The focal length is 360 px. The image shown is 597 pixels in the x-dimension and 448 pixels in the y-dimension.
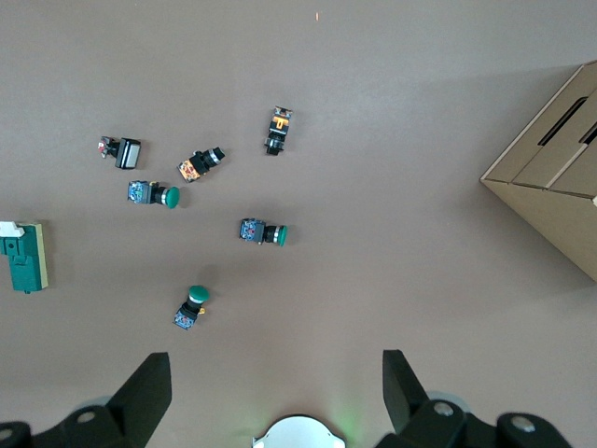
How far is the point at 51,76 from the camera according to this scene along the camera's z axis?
59.2 cm

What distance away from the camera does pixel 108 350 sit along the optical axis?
70.1 centimetres

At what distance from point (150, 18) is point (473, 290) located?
2.398 ft

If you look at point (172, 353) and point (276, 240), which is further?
point (172, 353)

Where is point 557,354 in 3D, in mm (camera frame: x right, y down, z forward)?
(501, 252, 699)

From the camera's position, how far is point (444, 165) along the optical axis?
0.622 metres

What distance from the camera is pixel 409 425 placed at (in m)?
0.100

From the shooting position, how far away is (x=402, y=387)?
0.120 meters

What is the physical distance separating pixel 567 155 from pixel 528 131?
146 millimetres

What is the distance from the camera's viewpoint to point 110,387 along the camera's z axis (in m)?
0.719

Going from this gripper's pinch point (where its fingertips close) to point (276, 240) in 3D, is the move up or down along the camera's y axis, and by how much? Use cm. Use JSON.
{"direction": "up", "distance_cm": 3.4}

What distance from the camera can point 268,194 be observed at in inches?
24.96

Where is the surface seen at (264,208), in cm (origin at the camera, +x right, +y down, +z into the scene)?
(-6.4, -3.0, 63.9)

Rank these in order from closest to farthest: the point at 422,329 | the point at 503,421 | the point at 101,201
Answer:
the point at 503,421 → the point at 101,201 → the point at 422,329

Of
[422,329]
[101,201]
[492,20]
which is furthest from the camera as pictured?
[422,329]

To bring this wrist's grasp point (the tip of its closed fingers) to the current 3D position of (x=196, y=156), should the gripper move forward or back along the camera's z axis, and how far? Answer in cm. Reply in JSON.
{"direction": "forward", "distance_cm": 43.2}

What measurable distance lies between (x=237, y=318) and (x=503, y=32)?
2.202 ft

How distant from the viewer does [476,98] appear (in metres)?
0.598

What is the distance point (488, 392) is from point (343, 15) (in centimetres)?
75.1

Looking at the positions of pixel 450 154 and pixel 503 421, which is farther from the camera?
pixel 450 154

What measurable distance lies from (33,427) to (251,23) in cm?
89.4

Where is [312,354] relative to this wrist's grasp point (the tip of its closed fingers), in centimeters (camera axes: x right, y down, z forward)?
(3.4, 19.0, 53.6)

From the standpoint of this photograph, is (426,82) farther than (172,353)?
No

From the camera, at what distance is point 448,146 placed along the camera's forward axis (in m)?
0.615

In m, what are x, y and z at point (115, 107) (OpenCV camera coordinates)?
(-0.312, -0.198, 0.603)

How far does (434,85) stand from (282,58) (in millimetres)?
255

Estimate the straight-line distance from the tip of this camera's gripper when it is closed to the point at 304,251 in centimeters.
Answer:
49.3
